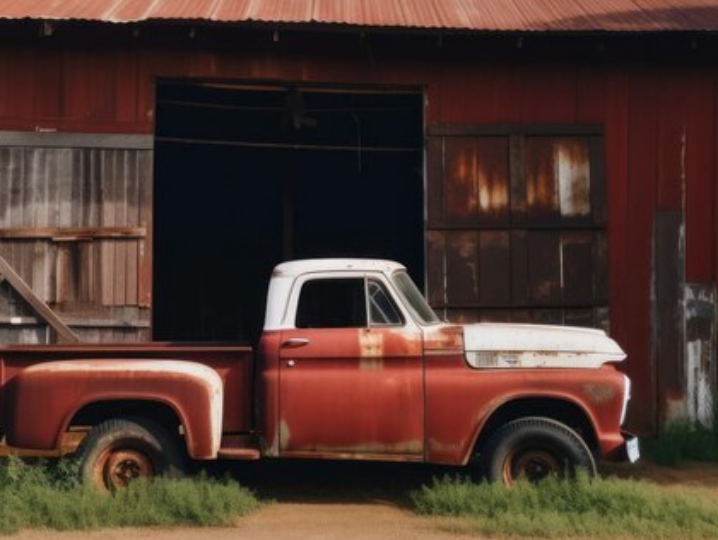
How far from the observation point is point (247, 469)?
8.41 metres

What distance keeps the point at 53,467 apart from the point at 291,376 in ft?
8.35

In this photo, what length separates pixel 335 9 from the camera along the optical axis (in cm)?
941

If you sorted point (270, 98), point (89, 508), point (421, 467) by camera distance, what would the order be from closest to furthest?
point (89, 508) < point (421, 467) < point (270, 98)

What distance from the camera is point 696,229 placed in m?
9.87

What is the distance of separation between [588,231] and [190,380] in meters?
4.50

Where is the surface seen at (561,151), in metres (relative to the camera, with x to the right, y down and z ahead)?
(1.95, -1.15, 9.80)

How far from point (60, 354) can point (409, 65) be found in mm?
4454

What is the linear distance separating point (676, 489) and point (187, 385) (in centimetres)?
386

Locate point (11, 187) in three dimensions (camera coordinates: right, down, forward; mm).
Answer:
(-3235, -769, 9265)

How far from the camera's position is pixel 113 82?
9.48 meters

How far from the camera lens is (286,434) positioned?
7051 millimetres

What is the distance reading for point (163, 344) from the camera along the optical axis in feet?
25.1

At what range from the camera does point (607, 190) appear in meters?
9.81

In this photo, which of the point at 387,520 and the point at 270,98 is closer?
the point at 387,520

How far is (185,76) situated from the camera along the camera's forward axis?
9.55 m

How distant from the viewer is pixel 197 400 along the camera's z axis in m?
6.95

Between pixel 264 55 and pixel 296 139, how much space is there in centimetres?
462

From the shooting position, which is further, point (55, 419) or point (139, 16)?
point (139, 16)

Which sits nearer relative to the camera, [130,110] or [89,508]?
[89,508]

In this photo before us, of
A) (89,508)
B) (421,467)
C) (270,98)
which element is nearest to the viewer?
(89,508)

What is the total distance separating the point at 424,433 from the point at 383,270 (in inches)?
46.3

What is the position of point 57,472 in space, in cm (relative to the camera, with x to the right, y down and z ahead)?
(-222, 149, 743)
